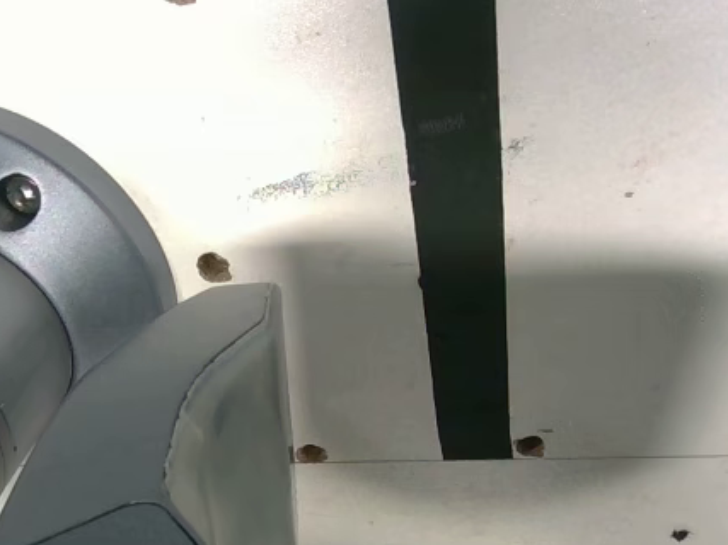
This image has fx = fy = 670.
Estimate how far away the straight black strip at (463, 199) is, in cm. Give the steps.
Physical size ≈ 2.0 cm
Edges: (411, 202), (501, 197)
Size in pixels = √((501 − 411)² + (202 − 197)²) = 90 px
Distance from the camera = focal length × physical size / size in pixels = 670 × 2.0 / 90 = 14.9 cm
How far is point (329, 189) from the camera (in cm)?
15.6
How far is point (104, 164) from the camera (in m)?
0.162
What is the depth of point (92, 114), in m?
0.155
